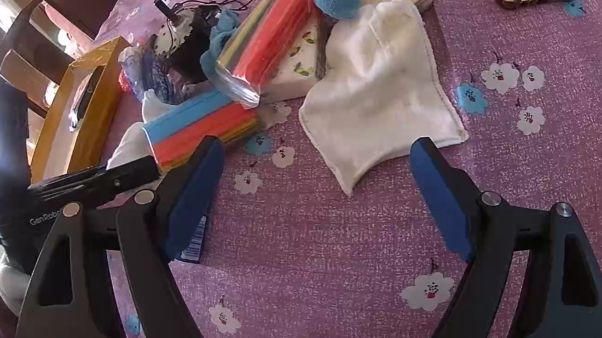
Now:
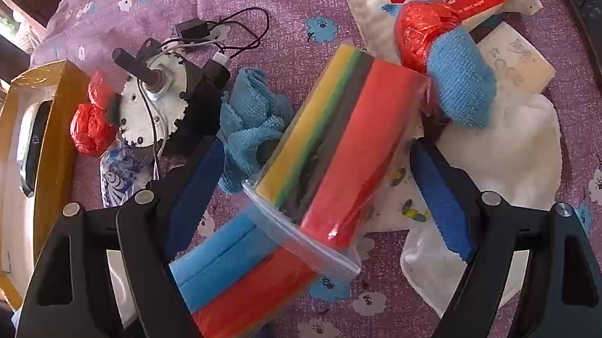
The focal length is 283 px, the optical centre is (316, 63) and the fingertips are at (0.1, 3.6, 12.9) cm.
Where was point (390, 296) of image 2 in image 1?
[297, 150]
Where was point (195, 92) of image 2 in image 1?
[197, 21]
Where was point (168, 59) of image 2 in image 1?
[186, 11]
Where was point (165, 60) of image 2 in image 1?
[185, 12]
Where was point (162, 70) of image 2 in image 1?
[182, 15]
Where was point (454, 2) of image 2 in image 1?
out of view
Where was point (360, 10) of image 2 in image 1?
out of view
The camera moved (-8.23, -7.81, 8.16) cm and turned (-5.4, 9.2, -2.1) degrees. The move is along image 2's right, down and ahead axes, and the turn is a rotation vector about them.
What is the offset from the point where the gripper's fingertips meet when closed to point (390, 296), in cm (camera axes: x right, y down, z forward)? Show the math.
Same point in image 1: (297, 150)
Lens distortion: too large to triangulate
Depth ≈ 10.3 cm
Right of the camera ≈ 3.7 cm
Down from the camera ≈ 11.9 cm
From the fingertips = (right, down, depth) - fingertips = (3.7, 11.9, 10.3) - (0.1, 3.6, 12.9) = (3.6, 8.3, -2.6) cm
Would the fingertips close on that exact spot? no
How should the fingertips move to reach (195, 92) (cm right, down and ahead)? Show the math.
Same point in image 1: (197, 21)
Lens distortion: too large to triangulate
Depth ≈ 13.5 cm
Right of the camera ≈ -6.2 cm
Down from the camera ≈ 1.5 cm
From the fingertips = (right, down, depth) - fingertips = (-6.2, 1.5, 13.5) - (0.1, 3.6, 12.9) = (-6.3, -2.1, 0.6) cm
Would the fingertips close on that exact spot? no
